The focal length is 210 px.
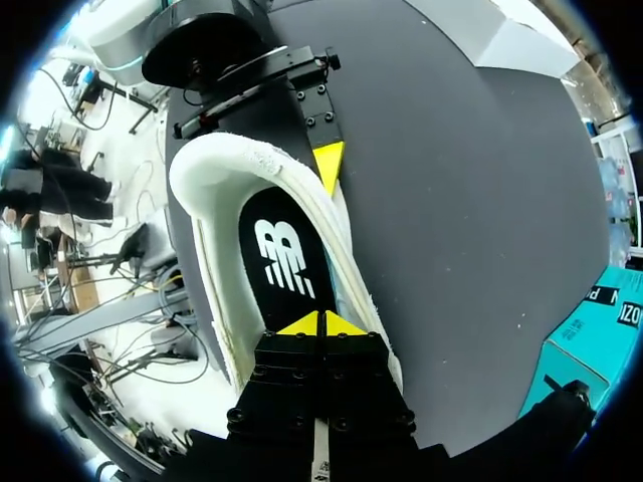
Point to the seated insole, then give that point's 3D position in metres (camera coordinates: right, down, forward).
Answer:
(281,257), at (-0.028, 0.014, 0.140)

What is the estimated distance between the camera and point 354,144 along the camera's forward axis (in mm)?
170

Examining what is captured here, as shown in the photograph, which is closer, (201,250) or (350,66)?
(201,250)

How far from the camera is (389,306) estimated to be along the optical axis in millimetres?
169

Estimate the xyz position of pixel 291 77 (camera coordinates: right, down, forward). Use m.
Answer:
(-0.020, -0.101, 0.107)

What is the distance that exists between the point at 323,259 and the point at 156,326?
1279 mm

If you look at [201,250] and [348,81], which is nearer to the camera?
[201,250]

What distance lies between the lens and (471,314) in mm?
157

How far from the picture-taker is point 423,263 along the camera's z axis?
164 mm

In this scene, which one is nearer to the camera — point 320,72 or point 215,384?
point 320,72

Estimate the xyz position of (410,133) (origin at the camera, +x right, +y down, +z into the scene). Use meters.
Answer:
(0.077, -0.092, 0.162)

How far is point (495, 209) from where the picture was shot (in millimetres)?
151

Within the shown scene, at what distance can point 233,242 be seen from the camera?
13.4 centimetres

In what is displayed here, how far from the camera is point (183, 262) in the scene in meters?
0.200

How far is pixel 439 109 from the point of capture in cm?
15.6

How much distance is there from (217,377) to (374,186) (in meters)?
1.494

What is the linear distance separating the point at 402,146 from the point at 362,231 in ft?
0.273

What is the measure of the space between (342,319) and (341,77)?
0.212 meters
